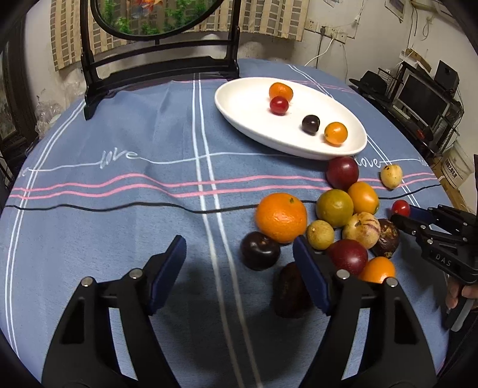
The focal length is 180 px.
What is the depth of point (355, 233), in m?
0.14
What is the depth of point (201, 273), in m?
0.13
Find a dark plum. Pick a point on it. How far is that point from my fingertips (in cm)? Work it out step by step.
Where the fingertips would meet: pixel (238, 237), depth ~ 13.1 cm
Dark plum: pixel (260, 251), depth ~ 12.7 cm
Forward = object depth - fingertip depth = 12.7 - 13.1 = -0.4 cm
Right of the fingertips ~ 1.6 cm
Down from the fingertips ~ 1.0 cm
Total distance = sqrt(forward**2 + right**2 + down**2) = sqrt((-0.4)**2 + 1.6**2 + 1.0**2) = 1.9 cm
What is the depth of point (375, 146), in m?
0.27
